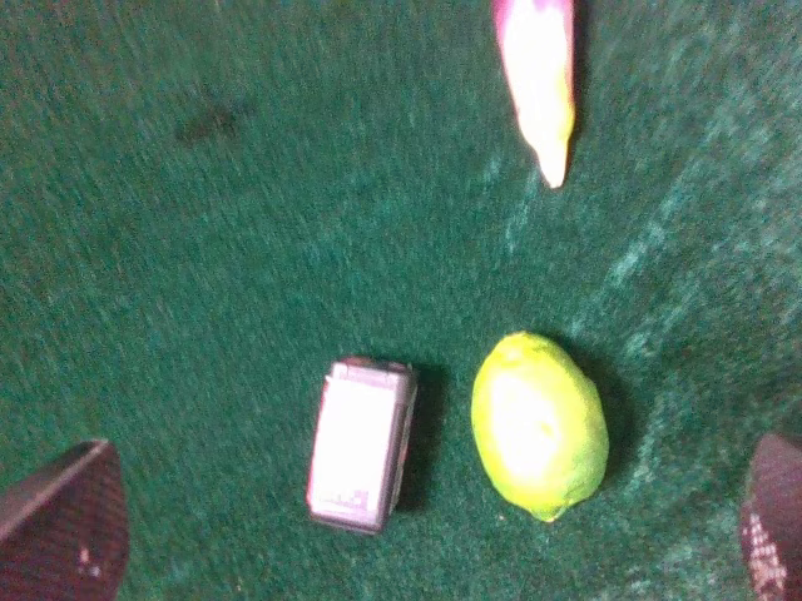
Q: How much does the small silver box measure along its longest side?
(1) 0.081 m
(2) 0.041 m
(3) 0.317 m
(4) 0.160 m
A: (1) 0.081 m
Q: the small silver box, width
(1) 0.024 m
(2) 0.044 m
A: (2) 0.044 m
